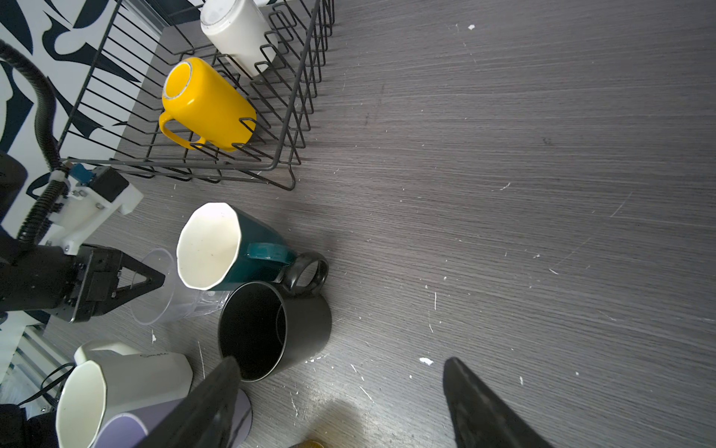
From where the picture was taken, the yellow mug seen at [202, 101] is about 12.2 inches away.
Of the white mug seen at [113, 385] and the black mug seen at [274, 321], the one closer to the gripper's fingertips is the black mug.
The off-center distance of the yellow mug seen at [202, 101] from the gripper centerline is 7.0 inches to the left.
